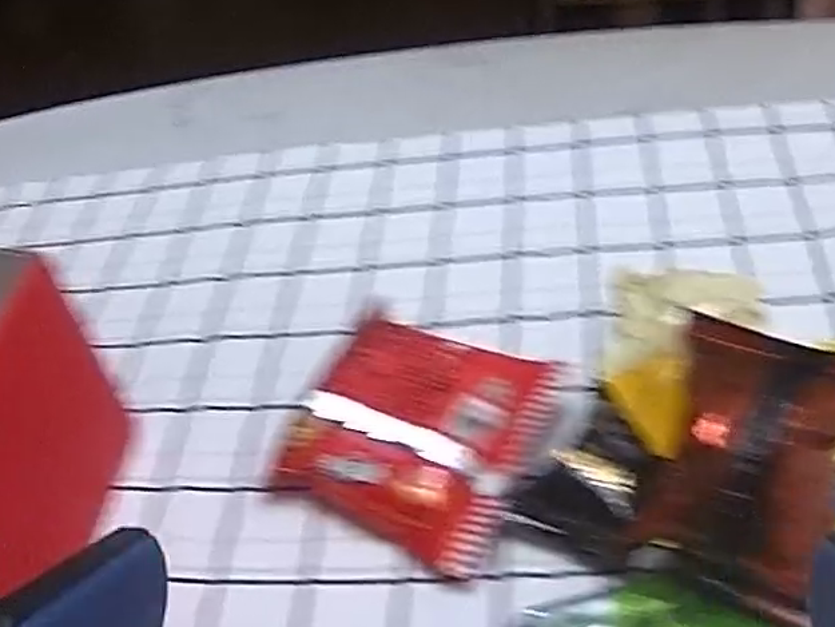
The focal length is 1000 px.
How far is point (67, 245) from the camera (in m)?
0.562
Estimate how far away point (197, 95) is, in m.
0.680
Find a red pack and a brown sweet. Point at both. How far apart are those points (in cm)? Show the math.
Red pack: pixel (413, 437), depth ≈ 38.3 cm
Brown sweet: pixel (739, 497), depth ≈ 30.5 cm
Offset in the image plane ≈ 10.9 cm
Depth offset = 38.3 - 30.5 = 7.8 cm
Distance = √(offset in the image plane² + depth offset²) = √(10.9² + 7.8²) = 13.4 cm
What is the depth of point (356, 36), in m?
2.288
